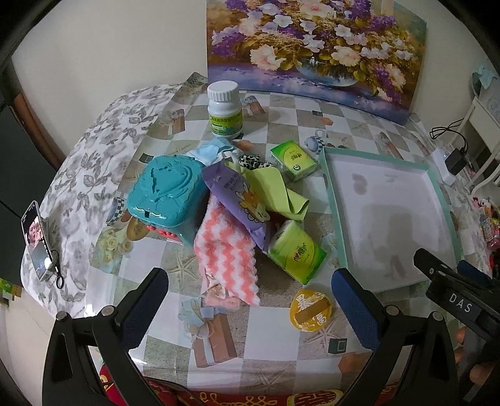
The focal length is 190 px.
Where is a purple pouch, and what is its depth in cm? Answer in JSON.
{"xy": [241, 200], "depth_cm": 18.1}
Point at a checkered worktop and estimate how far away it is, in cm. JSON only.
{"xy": [275, 359], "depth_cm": 17.4}
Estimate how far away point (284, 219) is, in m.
0.221
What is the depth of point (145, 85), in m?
0.492
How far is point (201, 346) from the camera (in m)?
0.182
